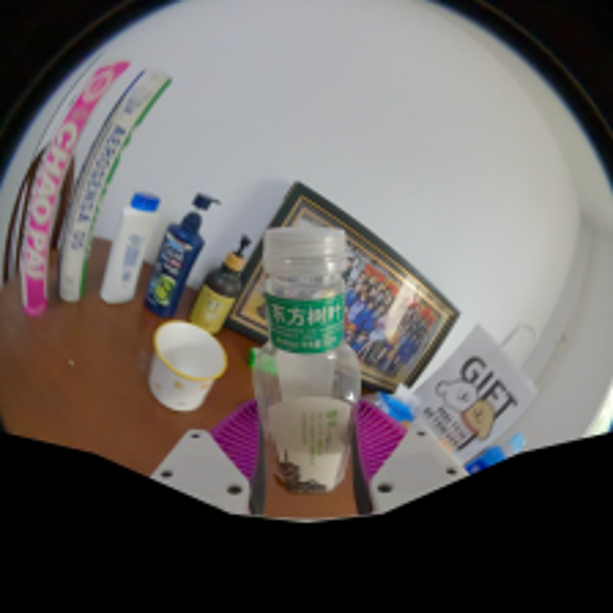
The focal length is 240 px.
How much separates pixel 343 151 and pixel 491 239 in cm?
57.8

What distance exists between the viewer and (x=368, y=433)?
9.8 centimetres

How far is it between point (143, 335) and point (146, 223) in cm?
18.5

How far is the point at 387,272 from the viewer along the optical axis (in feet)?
1.826

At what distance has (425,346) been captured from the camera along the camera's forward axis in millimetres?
661

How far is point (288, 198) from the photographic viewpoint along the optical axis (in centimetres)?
44.0

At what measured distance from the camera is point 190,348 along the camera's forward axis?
310 mm

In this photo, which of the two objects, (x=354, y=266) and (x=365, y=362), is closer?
(x=354, y=266)

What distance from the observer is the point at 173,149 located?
0.399 metres

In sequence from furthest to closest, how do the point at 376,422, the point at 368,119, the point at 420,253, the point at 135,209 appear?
the point at 420,253 → the point at 368,119 → the point at 135,209 → the point at 376,422

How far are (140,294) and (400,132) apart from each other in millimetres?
717

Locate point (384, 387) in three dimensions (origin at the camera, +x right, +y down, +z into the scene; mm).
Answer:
(228, 245, 660)

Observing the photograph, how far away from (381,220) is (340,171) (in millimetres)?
158

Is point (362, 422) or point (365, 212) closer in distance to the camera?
point (362, 422)

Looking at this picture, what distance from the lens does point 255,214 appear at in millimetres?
504

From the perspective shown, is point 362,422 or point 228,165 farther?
point 228,165

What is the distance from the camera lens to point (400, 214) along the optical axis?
547 mm

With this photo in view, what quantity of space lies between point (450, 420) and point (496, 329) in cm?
55.8

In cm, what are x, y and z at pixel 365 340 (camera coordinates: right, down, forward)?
(14.8, 9.2, 60.1)

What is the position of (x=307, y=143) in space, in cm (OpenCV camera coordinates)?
(0.0, -36.4, 45.0)

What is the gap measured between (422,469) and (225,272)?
0.402 meters

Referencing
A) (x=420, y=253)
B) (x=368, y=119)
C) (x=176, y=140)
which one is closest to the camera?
(x=176, y=140)

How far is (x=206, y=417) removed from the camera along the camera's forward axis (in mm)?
291
